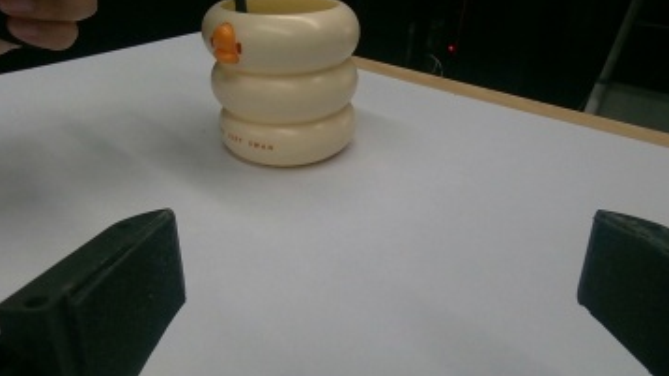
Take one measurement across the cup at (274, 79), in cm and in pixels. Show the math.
Real span ≈ 9.5 cm
Edge pixels: (212, 79), (355, 79)
Apparent span = 355 - 212 = 143 px
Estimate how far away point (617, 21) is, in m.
1.33
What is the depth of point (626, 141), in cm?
33.3
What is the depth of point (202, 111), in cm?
36.7
